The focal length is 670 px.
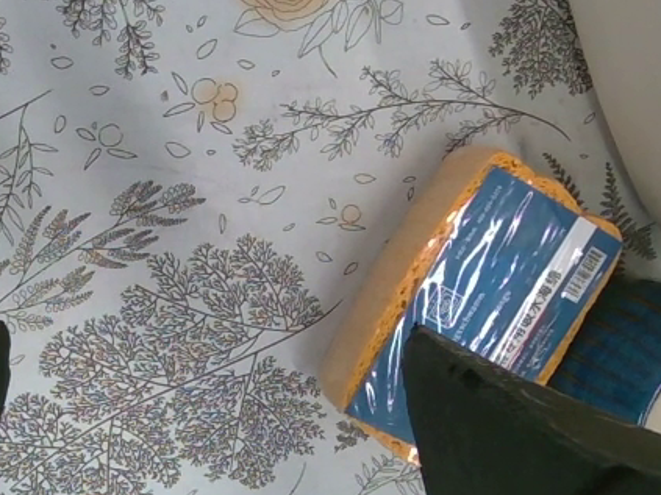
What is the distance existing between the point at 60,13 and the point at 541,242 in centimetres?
18.2

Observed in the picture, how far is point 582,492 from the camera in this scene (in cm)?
8.3

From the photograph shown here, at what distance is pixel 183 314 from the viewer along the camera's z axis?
250 mm

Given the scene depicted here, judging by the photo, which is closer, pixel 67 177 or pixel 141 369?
pixel 67 177

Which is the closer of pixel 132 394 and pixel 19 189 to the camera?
pixel 19 189

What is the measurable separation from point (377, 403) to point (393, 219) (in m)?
0.071

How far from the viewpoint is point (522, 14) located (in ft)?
0.869

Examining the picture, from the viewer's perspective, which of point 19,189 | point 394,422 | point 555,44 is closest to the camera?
point 19,189

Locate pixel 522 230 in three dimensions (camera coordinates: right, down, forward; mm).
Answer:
(64, -6, 245)

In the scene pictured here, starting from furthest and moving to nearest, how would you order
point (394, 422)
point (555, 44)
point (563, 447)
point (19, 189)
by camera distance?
point (555, 44), point (394, 422), point (19, 189), point (563, 447)

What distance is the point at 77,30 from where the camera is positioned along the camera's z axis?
21.6cm

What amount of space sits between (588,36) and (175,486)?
0.749 feet

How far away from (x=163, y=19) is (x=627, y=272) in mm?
216

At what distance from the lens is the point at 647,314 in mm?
259

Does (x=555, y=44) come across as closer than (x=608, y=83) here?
No

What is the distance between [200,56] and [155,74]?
0.056ft

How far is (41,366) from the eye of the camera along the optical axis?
23.7 cm

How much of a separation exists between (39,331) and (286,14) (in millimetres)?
145

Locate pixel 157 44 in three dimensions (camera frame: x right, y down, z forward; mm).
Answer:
(-60, -70, 225)

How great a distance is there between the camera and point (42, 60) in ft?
0.704

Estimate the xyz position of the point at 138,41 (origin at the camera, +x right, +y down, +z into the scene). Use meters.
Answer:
(-0.066, -0.071, 0.223)

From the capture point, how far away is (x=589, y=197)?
29.2cm

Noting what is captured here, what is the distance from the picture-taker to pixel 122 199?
0.766 ft
